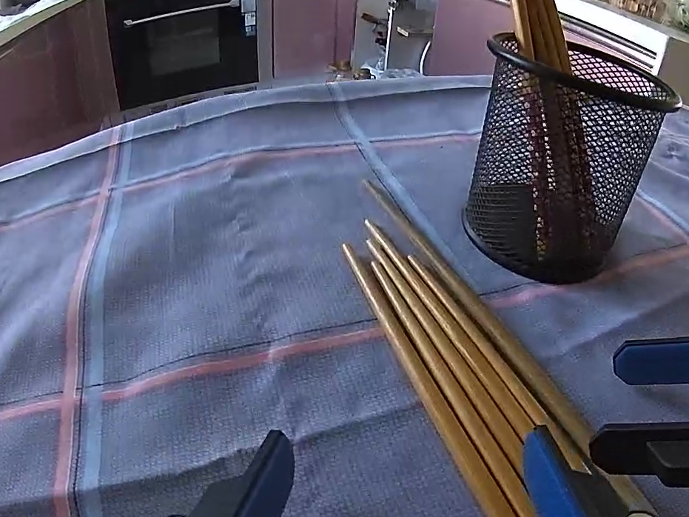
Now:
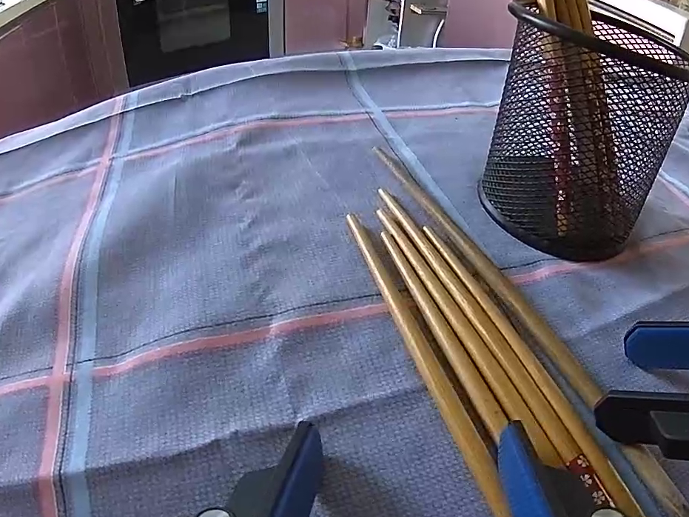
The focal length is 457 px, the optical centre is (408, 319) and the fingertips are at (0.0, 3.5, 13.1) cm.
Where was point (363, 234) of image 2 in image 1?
[355, 260]
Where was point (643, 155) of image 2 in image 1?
[617, 182]
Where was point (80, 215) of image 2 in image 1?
[83, 244]
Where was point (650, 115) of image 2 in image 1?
[620, 146]
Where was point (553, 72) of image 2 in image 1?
[530, 106]
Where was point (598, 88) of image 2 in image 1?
[573, 120]
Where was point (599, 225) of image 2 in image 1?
[577, 248]
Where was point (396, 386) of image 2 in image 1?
[387, 405]
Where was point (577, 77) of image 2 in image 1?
[554, 110]
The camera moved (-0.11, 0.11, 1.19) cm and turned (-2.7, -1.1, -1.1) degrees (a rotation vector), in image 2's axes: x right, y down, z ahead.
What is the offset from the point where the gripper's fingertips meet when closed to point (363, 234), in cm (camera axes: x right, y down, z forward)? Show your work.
Match in image 1: (355, 260)
Lens distortion: small
Corrected for the turn = (355, 260) rotated by (2.7, 1.1, 1.1) degrees = (365, 237)
Parallax in y = 237 − 234 = 3 px, too small to triangulate
Depth by eye ≈ 18.6 cm
Right of the camera = (x − centre x) × depth / focal length = (363 − 408) × 18.6 / 457 = -1.8 cm
Down from the camera = (y − centre y) × depth / focal length = (234 − 319) × 18.6 / 457 = -3.5 cm
From the fingertips = (right, down, depth) − fingertips = (-1.8, -3.5, 18.6) − (0.0, 3.5, 13.1) = (-1.8, -7.0, 5.5) cm
Would the fingertips close on that exact spot? no
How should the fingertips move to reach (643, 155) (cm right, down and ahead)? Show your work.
Match in image 1: (617, 182)
Lens distortion: too large to triangulate
Depth by eye ≈ 15.8 cm
Right of the camera ≈ 9.5 cm
Down from the camera ≈ -6.6 cm
From the fingertips = (right, down, depth) − fingertips = (9.5, -6.6, 15.8) − (0.0, 3.5, 13.1) = (9.5, -10.1, 2.7) cm
Would the fingertips close on that exact spot? no
